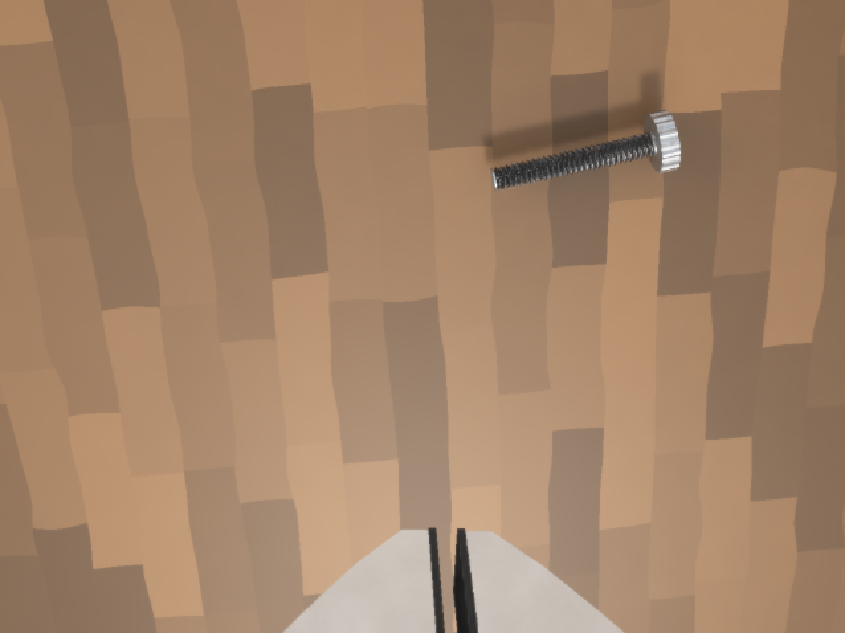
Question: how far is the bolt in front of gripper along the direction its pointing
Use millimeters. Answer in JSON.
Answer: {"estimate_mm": 126}

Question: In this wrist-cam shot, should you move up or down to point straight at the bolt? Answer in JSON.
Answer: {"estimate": "up"}

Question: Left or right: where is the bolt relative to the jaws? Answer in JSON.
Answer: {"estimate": "right"}

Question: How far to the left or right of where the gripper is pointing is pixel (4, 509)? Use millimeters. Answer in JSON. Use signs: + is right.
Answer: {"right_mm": -110}

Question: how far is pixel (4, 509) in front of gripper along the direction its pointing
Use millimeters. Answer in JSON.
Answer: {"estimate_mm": 126}

